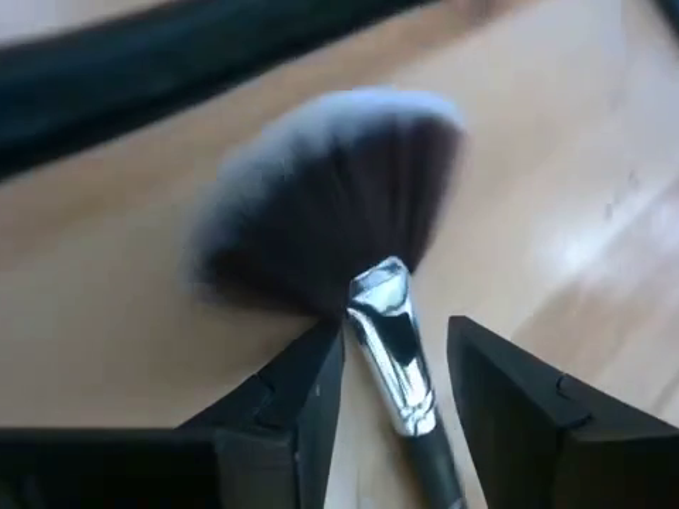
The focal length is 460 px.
Depth check: is the spot at pixel column 509, row 351 in front of the fan brush seen at column 355, row 255 from the camera's point of view?
yes
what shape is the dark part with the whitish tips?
a spread-out fan
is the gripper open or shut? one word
open
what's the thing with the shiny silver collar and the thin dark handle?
a fan brush
What is the direct line distance between the fan brush seen at column 355, row 255 and the spot at pixel column 633, row 417 in centimeters?
7.0 centimeters
